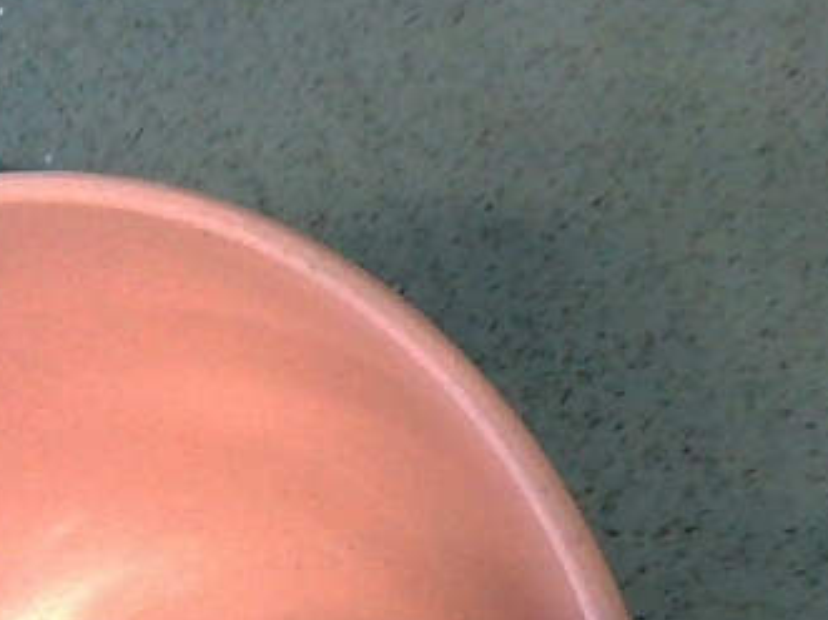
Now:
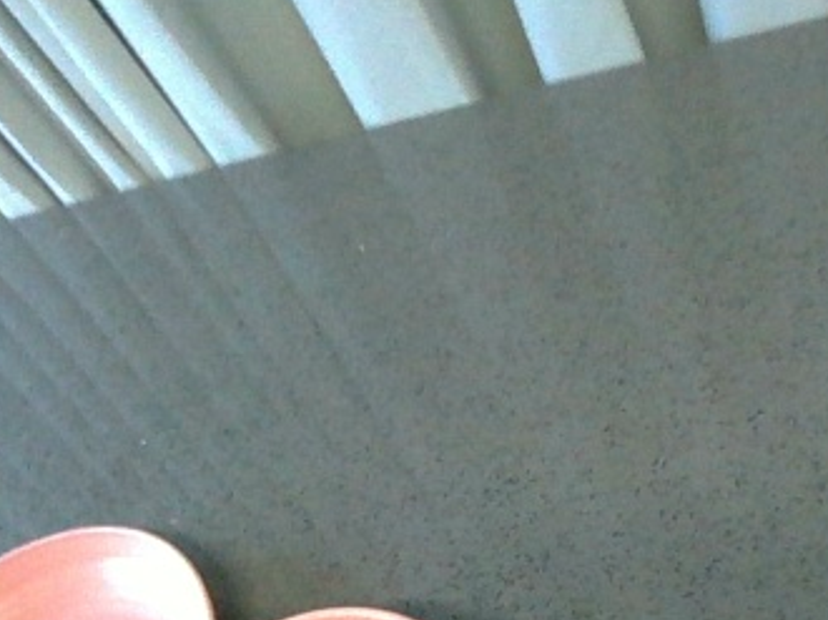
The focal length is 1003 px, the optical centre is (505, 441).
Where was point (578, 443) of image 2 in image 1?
[708, 155]
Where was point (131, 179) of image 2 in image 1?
out of view
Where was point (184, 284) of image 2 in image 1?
out of view
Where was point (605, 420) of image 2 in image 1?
[757, 124]
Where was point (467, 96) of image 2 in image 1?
out of view
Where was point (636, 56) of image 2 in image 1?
out of view
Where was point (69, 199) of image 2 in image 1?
out of view
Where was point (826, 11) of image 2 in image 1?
out of view
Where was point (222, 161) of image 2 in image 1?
out of view
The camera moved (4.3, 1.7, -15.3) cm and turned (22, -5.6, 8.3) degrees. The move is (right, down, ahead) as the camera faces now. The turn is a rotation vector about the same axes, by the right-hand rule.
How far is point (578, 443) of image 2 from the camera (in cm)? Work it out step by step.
In image 1: (708, 155)
Lens distortion: small
Without the rotation = (708, 155) rotated by (-22, 5.6, -8.3) degrees = (788, 512)
Parallax in x = 788 - 578 = 210 px
Pixels from centre = 788 - 505 = 283 px
Depth = (focal length * move right - pixels from centre * move ahead) / parallax = (1003 * 4.3 - 283 * (-15.3)) / 210 = (4312.9 - (-4329.9)) / 210 = 8642.8 / 210 = 41.2 cm
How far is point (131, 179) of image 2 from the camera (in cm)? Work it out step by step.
In image 1: out of view, so can't triangulate
Depth by eye ~ 71.7 cm
